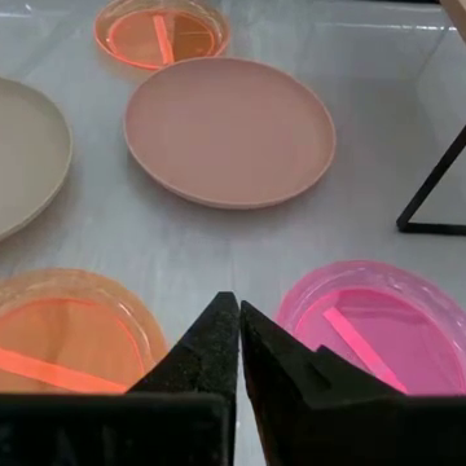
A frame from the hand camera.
Swinging the camera to the right, is the translucent pink plate near (363, 310) lost from view later or earlier than the middle of the current shot?
A. later B. earlier
A
If the camera had to face away from the translucent pink plate near (363, 310), which way would it rotate, right or left?
A. left B. right
A
